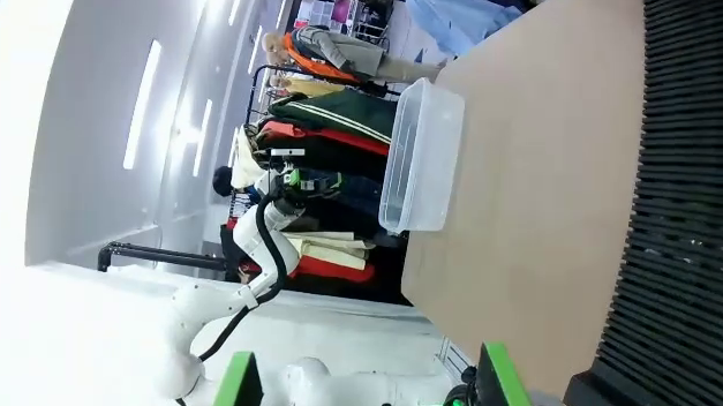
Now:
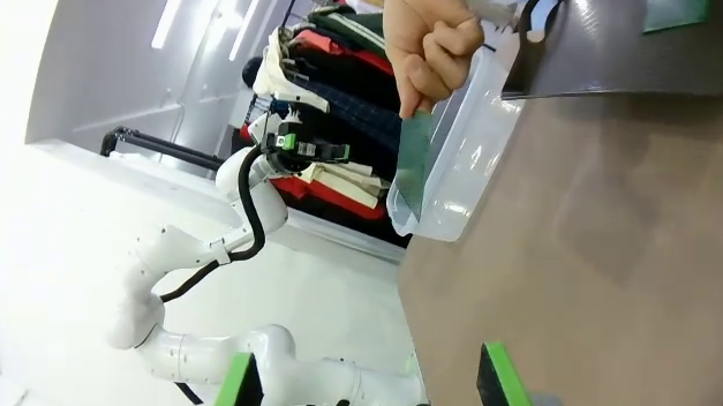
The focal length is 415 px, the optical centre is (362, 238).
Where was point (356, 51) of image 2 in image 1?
[318, 130]
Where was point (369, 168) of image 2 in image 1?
[351, 234]
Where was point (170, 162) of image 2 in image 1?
[166, 268]
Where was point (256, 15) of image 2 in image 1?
[210, 129]
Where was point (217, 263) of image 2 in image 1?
[247, 308]
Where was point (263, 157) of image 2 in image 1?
[271, 205]
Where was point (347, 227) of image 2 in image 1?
[342, 296]
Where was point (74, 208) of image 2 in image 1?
[82, 321]
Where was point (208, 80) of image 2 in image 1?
[177, 198]
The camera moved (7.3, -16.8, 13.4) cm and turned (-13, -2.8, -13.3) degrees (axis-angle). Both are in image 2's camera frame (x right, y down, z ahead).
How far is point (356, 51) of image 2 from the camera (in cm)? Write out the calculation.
Same point in image 1: (318, 130)
Lens distortion: too large to triangulate
Estimated depth ≈ 168.2 cm
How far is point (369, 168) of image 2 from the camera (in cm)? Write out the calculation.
Same point in image 1: (351, 234)
Lens distortion: small
Without the rotation = (351, 234) rotated by (13, 2.8, 13.3) degrees = (384, 139)
Disparity in y = 139 - 168 = -29 px
Pixels from centre = 139 - 238 = -99 px
Depth = (focal length · move down - pixels from centre · move ahead) / disparity = (415 · (-16.8) - (-99) · 13.4) / (-29) = (-6972 - (-1326.6)) / (-29) = -5645.4 / (-29) = 194.7 cm
